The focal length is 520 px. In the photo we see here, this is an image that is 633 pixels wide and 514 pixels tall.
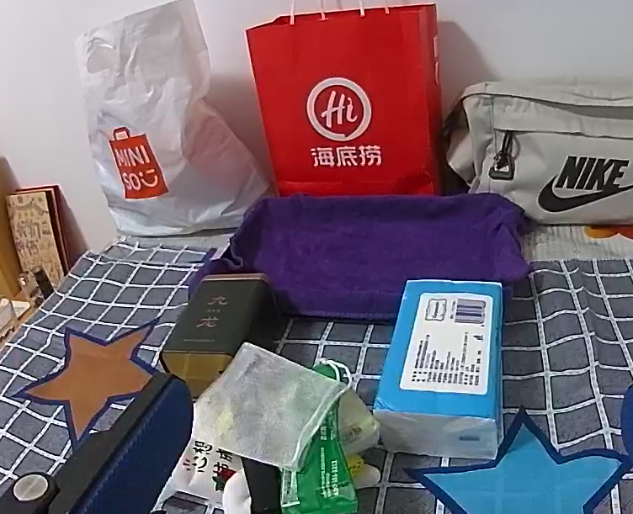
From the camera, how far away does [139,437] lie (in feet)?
0.293

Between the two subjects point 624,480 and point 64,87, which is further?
point 64,87

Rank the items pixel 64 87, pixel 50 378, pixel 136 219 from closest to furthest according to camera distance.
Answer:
pixel 50 378
pixel 136 219
pixel 64 87

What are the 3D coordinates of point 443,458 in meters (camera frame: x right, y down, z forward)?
(0.093, 0.157, 0.371)

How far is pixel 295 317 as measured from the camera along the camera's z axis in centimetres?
55.2

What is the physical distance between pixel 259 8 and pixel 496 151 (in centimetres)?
41.0

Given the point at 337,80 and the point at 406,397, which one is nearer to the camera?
the point at 406,397

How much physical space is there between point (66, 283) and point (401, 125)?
1.671ft

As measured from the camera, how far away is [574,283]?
503mm

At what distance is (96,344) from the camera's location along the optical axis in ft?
1.831

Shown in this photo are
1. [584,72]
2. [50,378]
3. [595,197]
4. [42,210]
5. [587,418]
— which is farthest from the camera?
[42,210]

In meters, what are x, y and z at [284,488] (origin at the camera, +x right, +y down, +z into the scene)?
(-0.026, 0.155, 0.325)

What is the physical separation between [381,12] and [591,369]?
0.462m

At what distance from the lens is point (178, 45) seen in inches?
23.57

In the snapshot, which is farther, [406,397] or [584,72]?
[584,72]

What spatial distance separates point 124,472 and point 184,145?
605mm

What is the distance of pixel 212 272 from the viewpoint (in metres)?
0.587

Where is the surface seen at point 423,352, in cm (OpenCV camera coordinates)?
(8.2, 7.5, 39.4)

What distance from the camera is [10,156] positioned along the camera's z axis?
100.2 cm

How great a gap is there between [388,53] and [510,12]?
0.677ft

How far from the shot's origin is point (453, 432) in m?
0.352

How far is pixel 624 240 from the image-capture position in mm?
564

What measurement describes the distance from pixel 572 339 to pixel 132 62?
1.946 feet
